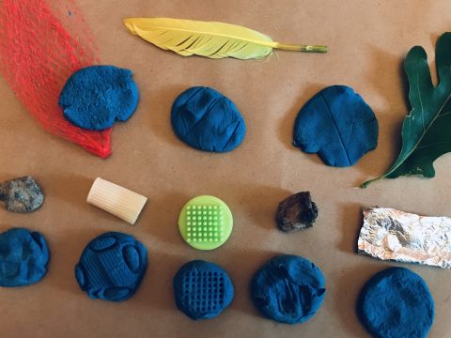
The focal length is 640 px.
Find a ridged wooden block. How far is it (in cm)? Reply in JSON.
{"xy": [116, 200], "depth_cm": 42.6}
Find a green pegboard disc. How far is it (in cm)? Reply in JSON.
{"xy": [206, 222], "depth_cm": 42.2}
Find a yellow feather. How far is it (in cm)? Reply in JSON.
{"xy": [209, 38], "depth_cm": 44.7}
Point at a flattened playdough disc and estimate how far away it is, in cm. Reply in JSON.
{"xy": [208, 120], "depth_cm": 43.3}
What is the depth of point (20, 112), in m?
0.440
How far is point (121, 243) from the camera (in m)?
0.419
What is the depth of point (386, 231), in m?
0.431
